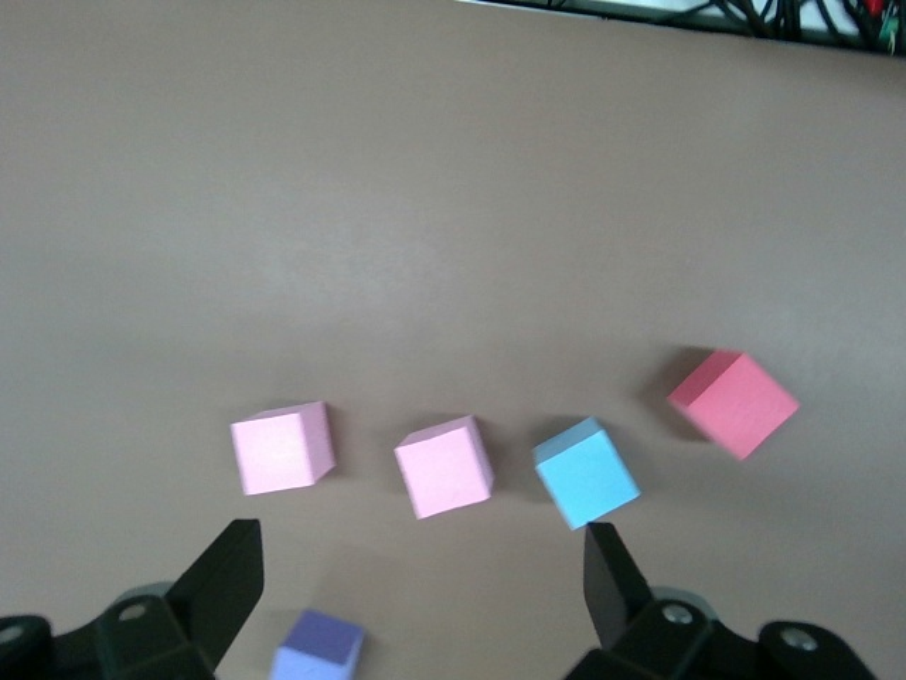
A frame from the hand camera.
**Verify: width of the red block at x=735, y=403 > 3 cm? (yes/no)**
yes

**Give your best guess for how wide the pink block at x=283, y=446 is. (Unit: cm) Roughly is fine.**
around 8 cm

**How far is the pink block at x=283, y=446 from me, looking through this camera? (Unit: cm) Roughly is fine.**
around 46 cm

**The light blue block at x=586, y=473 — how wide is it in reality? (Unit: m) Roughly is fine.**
around 0.06 m

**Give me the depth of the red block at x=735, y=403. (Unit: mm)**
around 419 mm

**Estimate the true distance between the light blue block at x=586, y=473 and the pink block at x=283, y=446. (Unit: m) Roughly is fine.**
around 0.25 m

